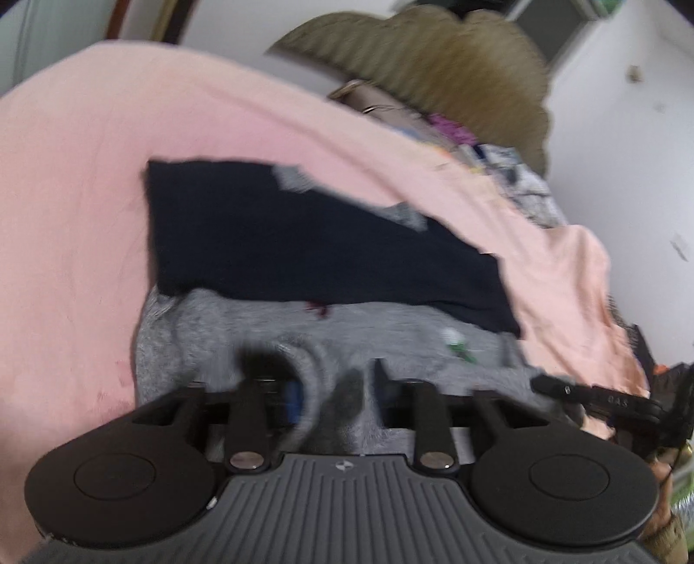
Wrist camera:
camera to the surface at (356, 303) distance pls approx. 25.3 cm
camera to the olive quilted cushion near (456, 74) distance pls approx. 130.6 cm
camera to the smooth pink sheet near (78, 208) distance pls approx. 16.6 cm
